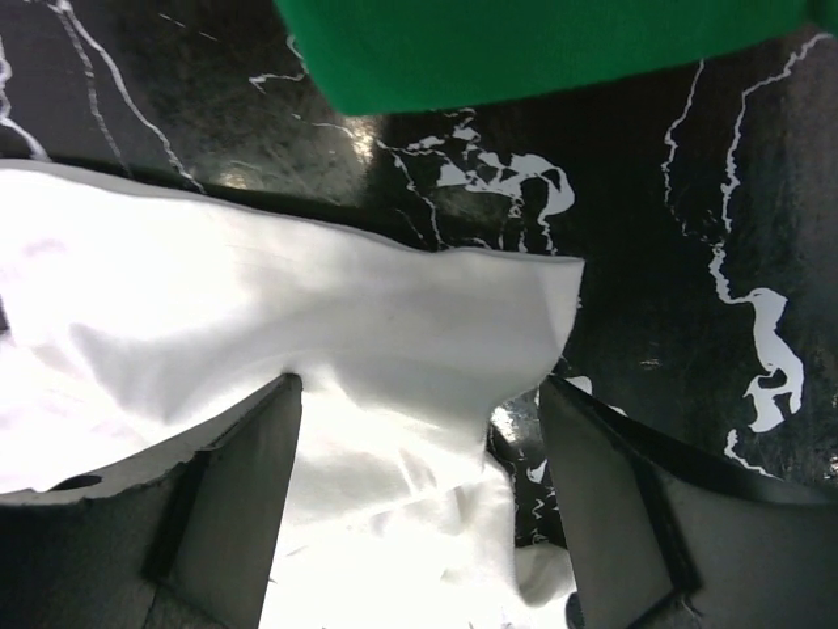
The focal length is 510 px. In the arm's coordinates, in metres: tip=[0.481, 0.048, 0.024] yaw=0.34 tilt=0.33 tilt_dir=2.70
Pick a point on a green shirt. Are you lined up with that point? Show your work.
Green shirt: pixel (380, 55)
Spot straight below the gripper: (418, 386)
Offset right in the image ≈ 0.003 m
Offset up in the image ≈ 0.091 m
Image right, in the arm's axes = (cos(yaw), sin(yaw)) = (cos(0.34), sin(0.34)) = (0.943, 0.333)
Image up, in the arm's axes = (-sin(yaw), cos(yaw)) = (-0.333, 0.943)
Move = offset right * image right + offset up * image up = 0.003 * (0.943, 0.333) + 0.091 * (-0.333, 0.943) = (-0.027, 0.087) m
Goal = tip + move = (0.481, 0.048) + (-0.027, 0.087) = (0.454, 0.135) m
Distance to move = sqrt((-0.027)^2 + 0.087^2) = 0.091 m
Lined up (within 0.02 m)? 0.091 >= 0.02, so no
